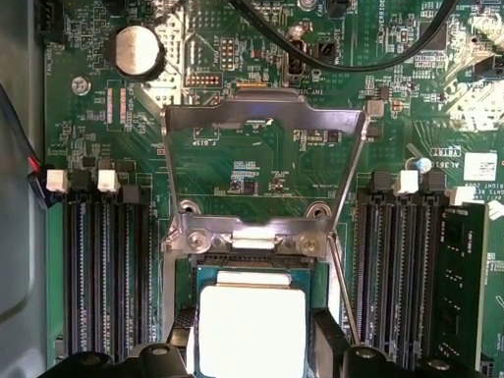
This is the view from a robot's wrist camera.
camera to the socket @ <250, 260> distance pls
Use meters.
around 0.16 meters
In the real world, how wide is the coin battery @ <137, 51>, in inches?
around 1 inch
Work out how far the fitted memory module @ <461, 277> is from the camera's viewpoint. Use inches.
around 6 inches
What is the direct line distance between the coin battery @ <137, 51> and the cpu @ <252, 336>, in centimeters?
around 12 centimeters
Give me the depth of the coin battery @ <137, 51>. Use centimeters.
around 16 centimeters
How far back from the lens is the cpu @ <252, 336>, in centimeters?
around 15 centimeters
